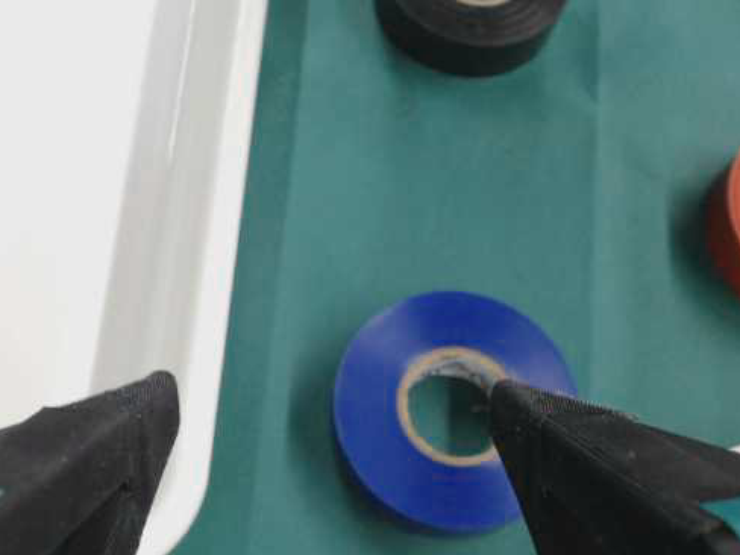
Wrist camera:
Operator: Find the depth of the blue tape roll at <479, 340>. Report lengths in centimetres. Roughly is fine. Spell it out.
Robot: Thirty centimetres.
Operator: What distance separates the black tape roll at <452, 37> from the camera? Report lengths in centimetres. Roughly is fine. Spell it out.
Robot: Thirty-three centimetres.
